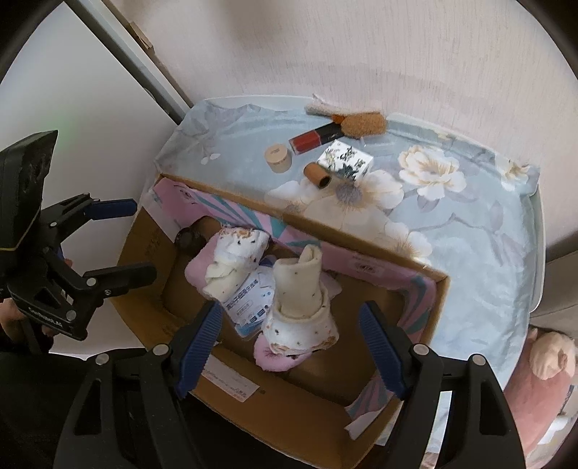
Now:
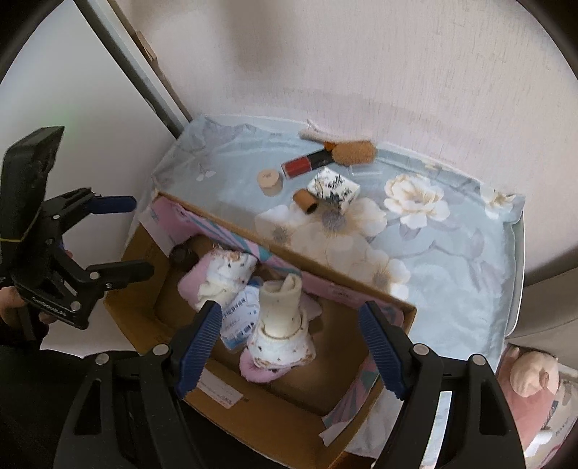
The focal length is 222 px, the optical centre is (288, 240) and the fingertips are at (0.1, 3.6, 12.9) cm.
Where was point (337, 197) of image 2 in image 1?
[350, 169]
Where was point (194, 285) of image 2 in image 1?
[201, 269]
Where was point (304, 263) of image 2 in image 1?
[323, 231]
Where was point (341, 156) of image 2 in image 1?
[352, 127]
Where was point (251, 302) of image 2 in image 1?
[265, 283]
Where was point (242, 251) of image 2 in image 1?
[252, 228]
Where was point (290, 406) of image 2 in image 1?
[311, 396]
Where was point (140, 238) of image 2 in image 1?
[143, 223]
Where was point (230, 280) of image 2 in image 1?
[240, 258]
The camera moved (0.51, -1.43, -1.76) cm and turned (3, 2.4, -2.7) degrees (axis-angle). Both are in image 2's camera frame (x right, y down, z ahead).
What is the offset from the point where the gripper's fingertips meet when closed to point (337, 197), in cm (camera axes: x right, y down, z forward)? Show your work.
Match in image 1: (350, 169)
Lens distortion: too large to triangulate
Depth by eye ~ 28.5 cm
Right of the camera ~ 6.5 cm
Down from the camera ~ -5.8 cm
Offset = (right, down, depth) - fingertips = (6.5, -5.8, 28.5) - (0.1, 3.6, 12.9) = (6.4, -9.4, 15.6) cm
Between the fingers? no
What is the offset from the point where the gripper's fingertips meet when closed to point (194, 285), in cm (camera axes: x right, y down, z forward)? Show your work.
Match in image 1: (201, 269)
Lens distortion: small
With the camera's turn undone = (201, 269) rotated by (-3, -2.4, 2.7) degrees = (188, 277)
Disparity in y = 277 - 285 = -8 px, too small to triangulate
Depth by eye ~ 23.3 cm
Right of the camera ~ -10.8 cm
Down from the camera ~ 5.2 cm
Offset = (right, down, depth) - fingertips = (-10.8, 5.2, 23.3) - (0.1, 3.6, 12.9) = (-10.9, 1.6, 10.4) cm
Between the fingers? no
